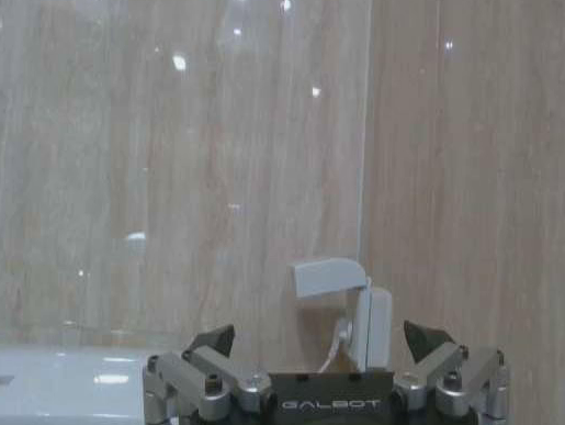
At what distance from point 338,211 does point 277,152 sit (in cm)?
13.3

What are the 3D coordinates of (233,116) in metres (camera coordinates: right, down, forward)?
(-0.083, -0.123, 0.627)

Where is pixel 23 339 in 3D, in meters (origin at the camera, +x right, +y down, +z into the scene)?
(-0.382, 0.142, 0.547)

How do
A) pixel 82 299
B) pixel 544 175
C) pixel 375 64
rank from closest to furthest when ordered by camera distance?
pixel 544 175, pixel 82 299, pixel 375 64

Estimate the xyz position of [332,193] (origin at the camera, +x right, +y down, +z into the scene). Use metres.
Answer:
(0.091, -0.024, 0.626)

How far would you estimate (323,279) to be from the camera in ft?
1.657

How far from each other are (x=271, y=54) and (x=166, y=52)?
0.181 meters

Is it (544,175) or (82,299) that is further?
(82,299)

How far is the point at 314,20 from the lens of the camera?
26.40 inches

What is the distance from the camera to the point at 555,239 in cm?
28.6

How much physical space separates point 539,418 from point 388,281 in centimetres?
29.9

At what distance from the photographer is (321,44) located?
26.18 inches

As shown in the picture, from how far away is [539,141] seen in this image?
1.015 feet

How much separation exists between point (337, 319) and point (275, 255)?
0.433 feet

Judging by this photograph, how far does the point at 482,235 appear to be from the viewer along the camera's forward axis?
1.244 ft

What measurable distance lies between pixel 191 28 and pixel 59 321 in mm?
415

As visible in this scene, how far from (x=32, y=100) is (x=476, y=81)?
658 millimetres

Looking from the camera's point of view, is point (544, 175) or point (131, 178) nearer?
point (544, 175)

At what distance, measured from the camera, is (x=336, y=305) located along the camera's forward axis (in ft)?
1.956

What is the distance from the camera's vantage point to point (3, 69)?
0.602m

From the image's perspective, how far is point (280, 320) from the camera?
58.4 cm

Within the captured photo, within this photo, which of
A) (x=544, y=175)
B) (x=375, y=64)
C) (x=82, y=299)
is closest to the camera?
(x=544, y=175)

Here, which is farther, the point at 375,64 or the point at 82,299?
the point at 375,64
